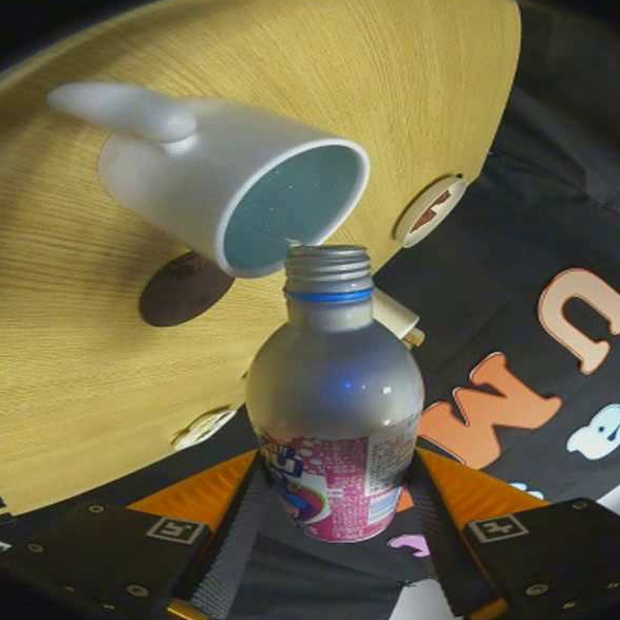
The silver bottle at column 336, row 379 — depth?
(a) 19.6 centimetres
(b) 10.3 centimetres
(b)
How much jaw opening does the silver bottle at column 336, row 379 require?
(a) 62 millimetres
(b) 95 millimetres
(a)
